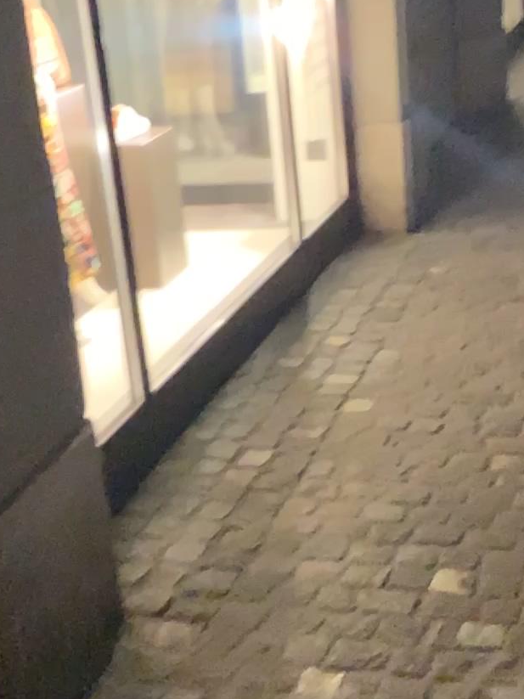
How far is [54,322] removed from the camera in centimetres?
235

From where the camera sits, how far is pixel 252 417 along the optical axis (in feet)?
11.9

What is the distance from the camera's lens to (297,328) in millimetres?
4320

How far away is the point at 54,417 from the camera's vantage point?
92.9 inches

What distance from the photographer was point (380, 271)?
487cm

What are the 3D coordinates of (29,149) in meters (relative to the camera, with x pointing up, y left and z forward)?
(0.33, 0.39, 2.29)

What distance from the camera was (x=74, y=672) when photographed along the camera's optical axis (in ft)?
7.76

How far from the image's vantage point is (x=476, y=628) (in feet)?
8.41

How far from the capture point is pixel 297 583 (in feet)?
9.16

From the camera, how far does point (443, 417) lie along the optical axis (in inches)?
140
